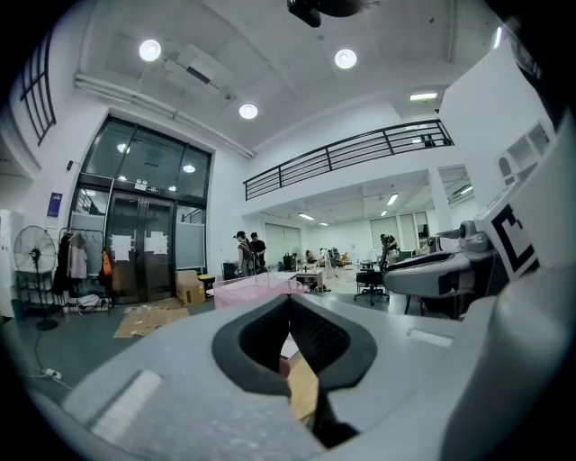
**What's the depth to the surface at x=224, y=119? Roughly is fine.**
Around 334 centimetres

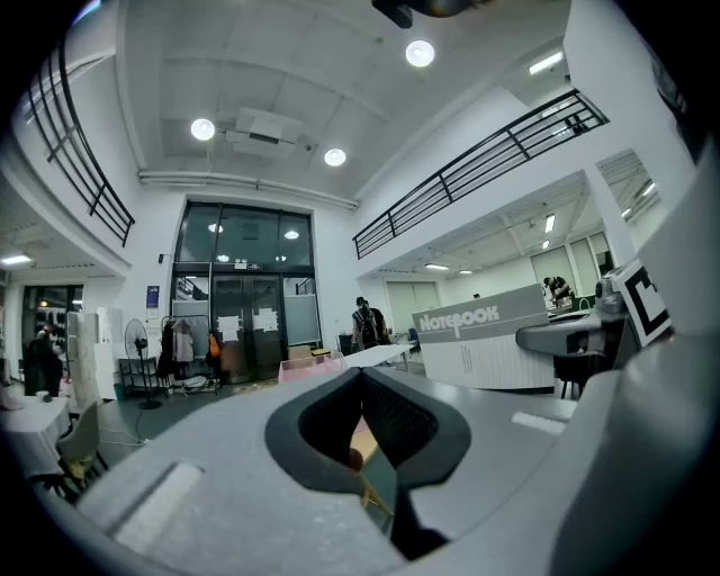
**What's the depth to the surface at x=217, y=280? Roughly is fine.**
Around 319 centimetres

